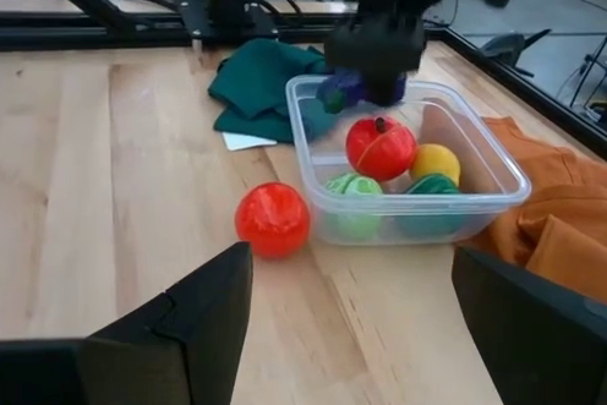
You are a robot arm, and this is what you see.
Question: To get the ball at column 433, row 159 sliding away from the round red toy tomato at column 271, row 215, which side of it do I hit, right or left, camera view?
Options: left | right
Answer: left

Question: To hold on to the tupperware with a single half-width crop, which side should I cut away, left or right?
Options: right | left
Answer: left

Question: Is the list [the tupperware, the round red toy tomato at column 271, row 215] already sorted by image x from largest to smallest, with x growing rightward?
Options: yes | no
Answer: yes

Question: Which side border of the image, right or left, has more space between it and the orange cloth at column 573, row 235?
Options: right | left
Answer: left

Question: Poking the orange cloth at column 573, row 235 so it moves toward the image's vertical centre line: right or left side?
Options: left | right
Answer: right

